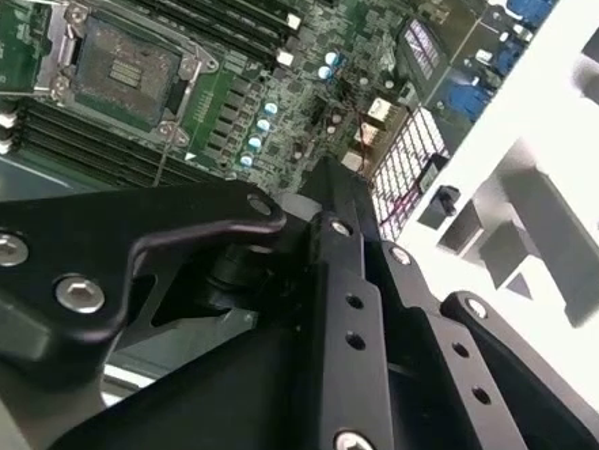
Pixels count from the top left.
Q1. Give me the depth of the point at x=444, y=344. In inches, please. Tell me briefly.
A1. It's about 3.7 inches away.

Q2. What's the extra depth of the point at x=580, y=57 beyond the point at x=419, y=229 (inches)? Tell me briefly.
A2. About 4.7 inches further away.

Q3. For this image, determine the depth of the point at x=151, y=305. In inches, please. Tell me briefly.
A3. Looks like 3.9 inches.

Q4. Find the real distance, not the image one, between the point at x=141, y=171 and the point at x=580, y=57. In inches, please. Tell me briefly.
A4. 11.8 inches

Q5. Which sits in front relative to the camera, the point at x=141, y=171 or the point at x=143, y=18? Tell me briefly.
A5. I'd say the point at x=143, y=18.

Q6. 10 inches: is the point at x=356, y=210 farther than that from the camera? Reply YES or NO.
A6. NO.

